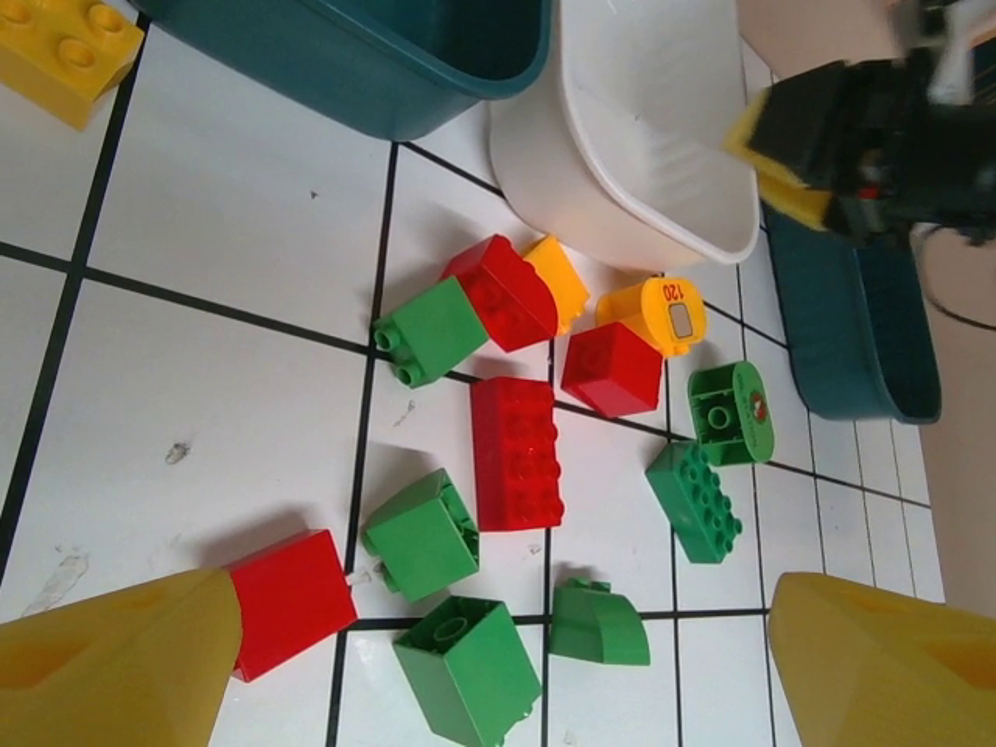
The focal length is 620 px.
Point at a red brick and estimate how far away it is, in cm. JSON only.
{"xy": [288, 599], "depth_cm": 18.7}
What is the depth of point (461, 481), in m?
0.258
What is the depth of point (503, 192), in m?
0.298
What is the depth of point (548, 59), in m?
0.237
